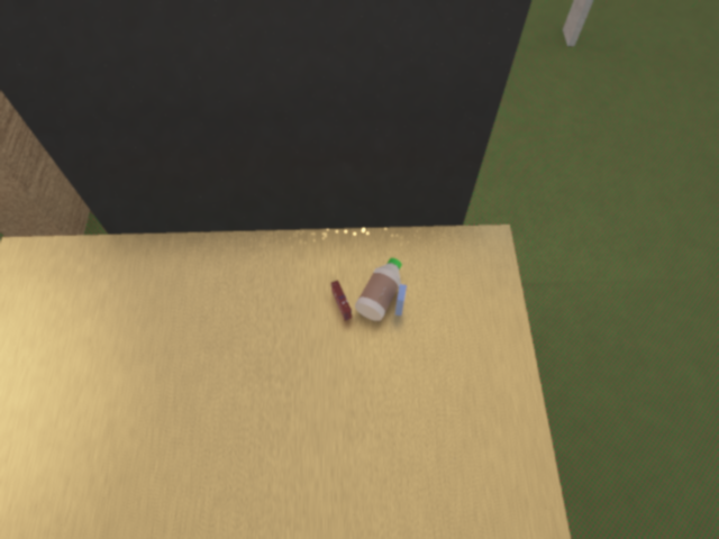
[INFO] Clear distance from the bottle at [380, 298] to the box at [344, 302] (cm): 1.1 centimetres
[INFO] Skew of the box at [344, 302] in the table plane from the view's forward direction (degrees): 23°
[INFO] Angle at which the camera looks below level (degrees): 61°
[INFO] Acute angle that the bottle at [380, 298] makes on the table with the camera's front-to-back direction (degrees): 27°
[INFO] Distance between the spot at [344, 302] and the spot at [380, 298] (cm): 7.4 centimetres
